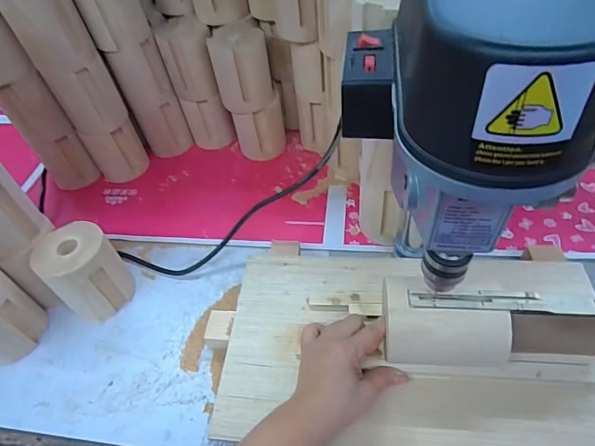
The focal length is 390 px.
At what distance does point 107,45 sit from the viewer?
1.808ft

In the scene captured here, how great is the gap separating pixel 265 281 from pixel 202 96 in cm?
33.5

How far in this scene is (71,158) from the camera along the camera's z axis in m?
0.634

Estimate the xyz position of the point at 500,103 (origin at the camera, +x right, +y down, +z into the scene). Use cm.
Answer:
(8.0, -4.7, 15.6)

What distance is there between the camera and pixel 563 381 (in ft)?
1.170

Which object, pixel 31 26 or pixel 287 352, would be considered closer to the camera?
pixel 287 352

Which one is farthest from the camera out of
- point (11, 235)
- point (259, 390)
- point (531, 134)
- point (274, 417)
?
point (11, 235)

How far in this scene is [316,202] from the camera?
0.594 meters

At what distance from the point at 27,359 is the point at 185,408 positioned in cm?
21.0

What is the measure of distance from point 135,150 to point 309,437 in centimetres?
53.3

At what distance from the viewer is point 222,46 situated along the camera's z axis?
535 mm

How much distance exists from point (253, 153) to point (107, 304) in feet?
1.067

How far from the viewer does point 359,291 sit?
44.3 centimetres

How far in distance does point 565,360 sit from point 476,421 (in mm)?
101

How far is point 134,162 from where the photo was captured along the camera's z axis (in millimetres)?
663

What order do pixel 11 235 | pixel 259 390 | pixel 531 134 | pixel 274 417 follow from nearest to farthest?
pixel 531 134, pixel 274 417, pixel 259 390, pixel 11 235

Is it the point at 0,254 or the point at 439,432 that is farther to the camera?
the point at 0,254

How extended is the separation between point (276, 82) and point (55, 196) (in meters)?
0.414

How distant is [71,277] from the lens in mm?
425

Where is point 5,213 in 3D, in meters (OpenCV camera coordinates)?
(-0.318, -0.011, 0.428)

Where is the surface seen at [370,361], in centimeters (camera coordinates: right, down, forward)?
(7.1, 13.4, 38.1)

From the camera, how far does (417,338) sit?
1.078 feet

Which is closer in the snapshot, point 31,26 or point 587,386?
point 587,386
